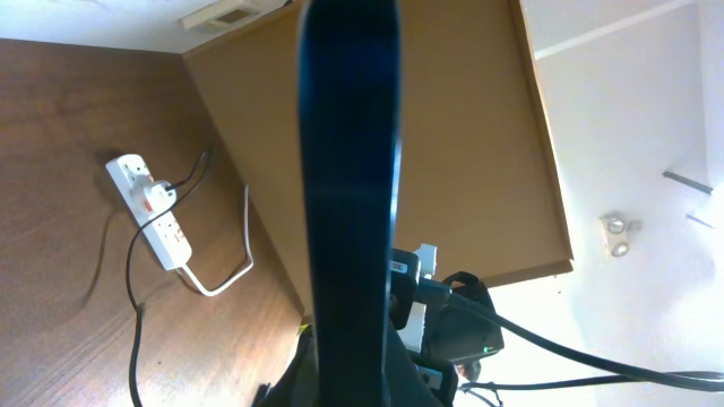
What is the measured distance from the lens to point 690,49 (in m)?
2.244

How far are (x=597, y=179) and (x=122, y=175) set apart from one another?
9.168ft

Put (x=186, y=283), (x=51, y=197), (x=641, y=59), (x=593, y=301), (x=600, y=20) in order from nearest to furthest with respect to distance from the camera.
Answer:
(x=51, y=197)
(x=186, y=283)
(x=600, y=20)
(x=641, y=59)
(x=593, y=301)

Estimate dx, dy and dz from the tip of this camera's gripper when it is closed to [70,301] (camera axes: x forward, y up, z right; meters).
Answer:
(0.369, -0.090, -0.372)

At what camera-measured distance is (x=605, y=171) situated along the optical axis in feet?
8.203

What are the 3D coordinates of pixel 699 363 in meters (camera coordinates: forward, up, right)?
(2.875, -1.257, 2.659)

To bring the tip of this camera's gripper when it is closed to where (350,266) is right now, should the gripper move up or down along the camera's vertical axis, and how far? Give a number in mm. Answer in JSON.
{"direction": "up", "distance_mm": 25}

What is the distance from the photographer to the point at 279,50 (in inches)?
35.47

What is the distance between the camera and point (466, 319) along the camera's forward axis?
27.1 cm

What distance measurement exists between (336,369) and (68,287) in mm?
559

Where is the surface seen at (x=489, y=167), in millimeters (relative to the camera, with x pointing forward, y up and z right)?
(909, 90, 314)

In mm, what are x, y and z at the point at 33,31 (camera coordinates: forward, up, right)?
(507, 241, -457)

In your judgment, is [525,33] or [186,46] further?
[186,46]

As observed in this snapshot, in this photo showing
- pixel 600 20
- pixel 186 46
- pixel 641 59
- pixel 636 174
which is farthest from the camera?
pixel 636 174

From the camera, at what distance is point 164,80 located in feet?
2.657

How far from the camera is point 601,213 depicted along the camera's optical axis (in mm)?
2592

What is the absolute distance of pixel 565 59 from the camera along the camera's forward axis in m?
2.277

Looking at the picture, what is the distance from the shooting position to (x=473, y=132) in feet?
2.913

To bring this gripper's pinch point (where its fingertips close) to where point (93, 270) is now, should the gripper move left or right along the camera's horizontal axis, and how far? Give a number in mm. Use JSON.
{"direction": "left", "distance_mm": 374}

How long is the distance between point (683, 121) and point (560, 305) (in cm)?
151.4

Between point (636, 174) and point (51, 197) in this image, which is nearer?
point (51, 197)

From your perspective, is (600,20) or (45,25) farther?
(600,20)

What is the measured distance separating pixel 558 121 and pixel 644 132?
1.900 feet

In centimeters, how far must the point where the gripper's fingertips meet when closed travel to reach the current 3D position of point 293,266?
103.0

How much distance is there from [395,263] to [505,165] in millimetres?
782

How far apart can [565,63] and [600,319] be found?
6.398ft

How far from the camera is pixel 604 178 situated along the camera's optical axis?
8.251 feet
